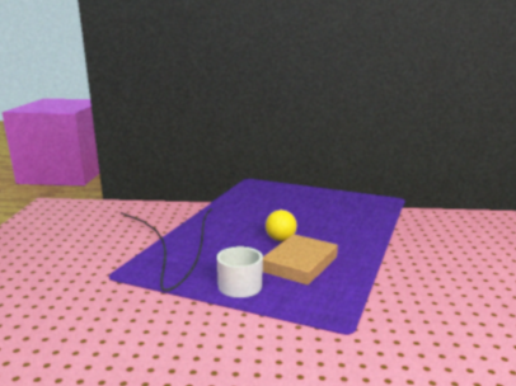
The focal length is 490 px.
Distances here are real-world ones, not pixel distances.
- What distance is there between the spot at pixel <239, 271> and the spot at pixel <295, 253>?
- About 95 mm.
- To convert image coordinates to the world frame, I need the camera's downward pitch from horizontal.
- About 19 deg.
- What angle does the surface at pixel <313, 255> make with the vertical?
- About 89 deg.
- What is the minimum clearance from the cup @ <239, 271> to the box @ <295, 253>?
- About 16 mm.
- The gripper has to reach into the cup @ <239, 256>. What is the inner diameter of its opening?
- About 42 mm.
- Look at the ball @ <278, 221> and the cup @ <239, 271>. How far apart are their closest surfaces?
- About 87 mm.
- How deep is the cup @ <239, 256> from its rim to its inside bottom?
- About 31 mm.
